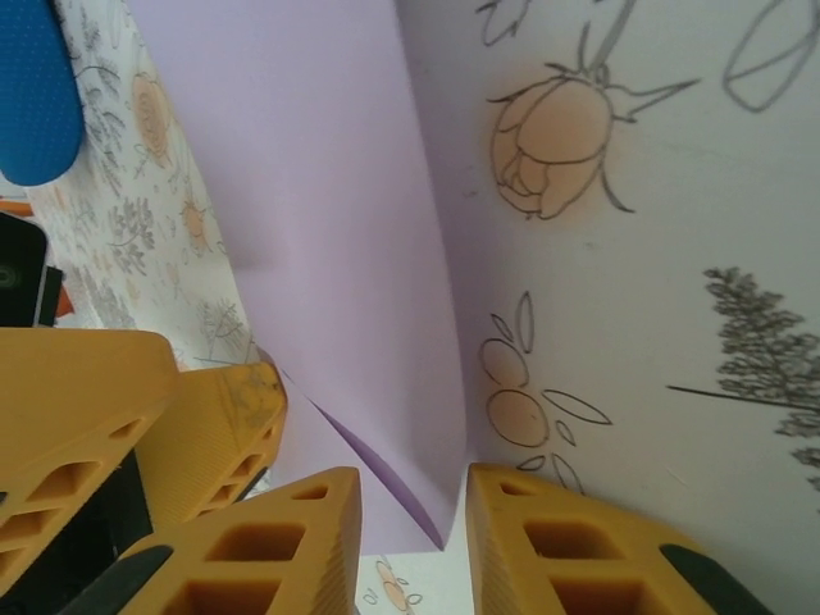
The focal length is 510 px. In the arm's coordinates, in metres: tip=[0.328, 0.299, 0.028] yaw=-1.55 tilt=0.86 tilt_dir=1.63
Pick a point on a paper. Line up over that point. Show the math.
Paper: pixel (322, 231)
Going straight down, the gripper lands at: (457, 461)
Gap right in the image ≈ -0.040 m
Gap up in the image ≈ 0.038 m
Image right, in the arm's axes = (cos(yaw), sin(yaw)) = (cos(-1.55), sin(-1.55)) = (0.021, -1.000)
Image up, in the arm's axes = (-sin(yaw), cos(yaw)) = (1.000, 0.021)
Move = gap right * image right + gap up * image up = -0.040 * (0.021, -1.000) + 0.038 * (1.000, 0.021) = (0.037, 0.041) m
Goal = tip + move = (0.328, 0.299) + (0.037, 0.041) = (0.365, 0.340) m
Length of the move = sqrt(0.037^2 + 0.041^2) = 0.055 m
Lined up before moving (within 0.02 m)? 0.055 >= 0.02, so no
